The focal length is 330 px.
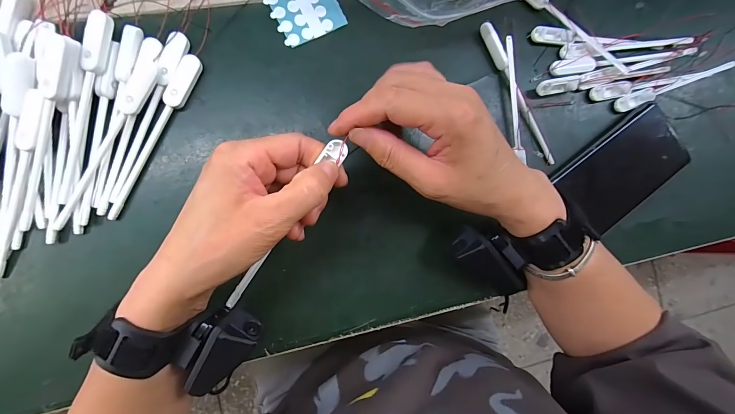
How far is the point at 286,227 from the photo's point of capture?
7.70 inches

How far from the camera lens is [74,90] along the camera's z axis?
248mm

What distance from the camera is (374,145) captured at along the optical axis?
0.213 m

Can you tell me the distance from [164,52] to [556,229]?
1.069 feet

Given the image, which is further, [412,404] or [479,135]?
[412,404]

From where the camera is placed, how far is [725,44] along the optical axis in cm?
35.1

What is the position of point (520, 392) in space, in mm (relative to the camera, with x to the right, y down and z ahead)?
(120, 145, 261)

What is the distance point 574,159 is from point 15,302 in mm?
489

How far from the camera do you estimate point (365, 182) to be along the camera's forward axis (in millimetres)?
290

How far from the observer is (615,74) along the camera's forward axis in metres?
0.325

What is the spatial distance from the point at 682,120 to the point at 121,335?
51.5 centimetres

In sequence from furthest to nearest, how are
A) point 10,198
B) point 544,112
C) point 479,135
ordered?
point 544,112, point 10,198, point 479,135

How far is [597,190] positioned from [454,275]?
0.520 feet

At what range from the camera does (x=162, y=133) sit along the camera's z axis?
274 mm

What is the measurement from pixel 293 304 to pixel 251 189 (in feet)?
0.425

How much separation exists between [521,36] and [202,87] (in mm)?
296

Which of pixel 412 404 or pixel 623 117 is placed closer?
pixel 412 404

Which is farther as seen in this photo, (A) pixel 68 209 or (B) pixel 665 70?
(B) pixel 665 70

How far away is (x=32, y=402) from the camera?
0.259 metres

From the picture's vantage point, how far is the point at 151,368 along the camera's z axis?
20.1 cm

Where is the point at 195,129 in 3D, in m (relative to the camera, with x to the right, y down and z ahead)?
(-0.145, -0.065, 0.280)

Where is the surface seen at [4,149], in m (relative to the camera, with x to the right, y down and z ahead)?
(-0.269, -0.043, 0.247)

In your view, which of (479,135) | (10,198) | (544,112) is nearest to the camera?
(479,135)
